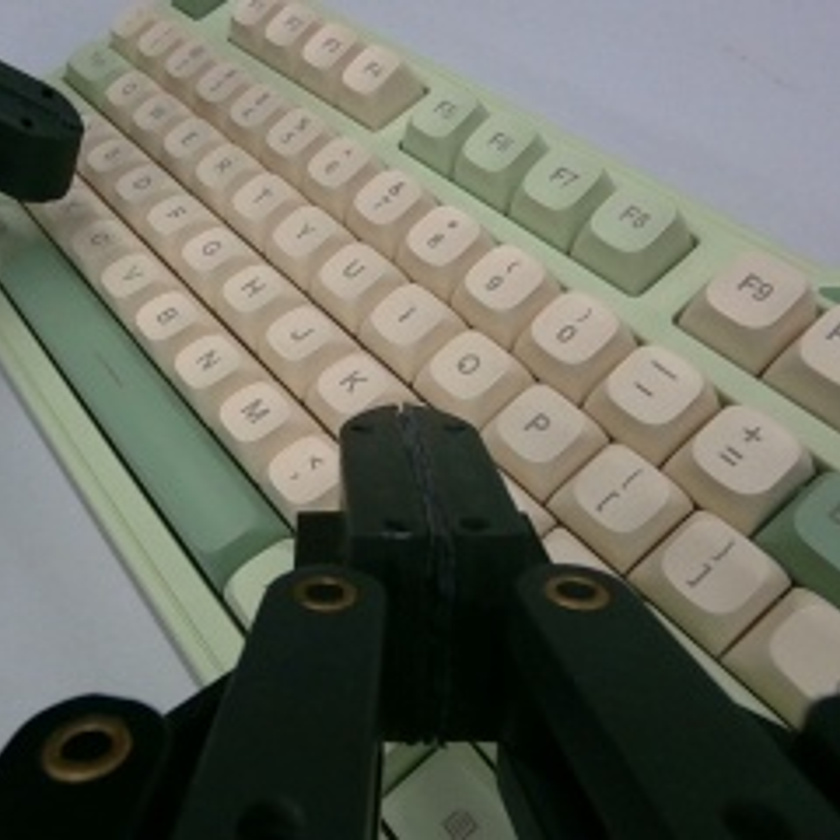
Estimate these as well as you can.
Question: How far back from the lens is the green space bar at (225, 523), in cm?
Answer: 14.8

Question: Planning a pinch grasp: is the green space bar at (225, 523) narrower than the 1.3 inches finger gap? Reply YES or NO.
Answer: YES

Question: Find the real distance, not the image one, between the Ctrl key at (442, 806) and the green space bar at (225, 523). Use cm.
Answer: 6.3

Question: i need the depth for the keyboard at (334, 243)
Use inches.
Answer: 7.1

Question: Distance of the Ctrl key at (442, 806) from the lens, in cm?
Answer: 11.3

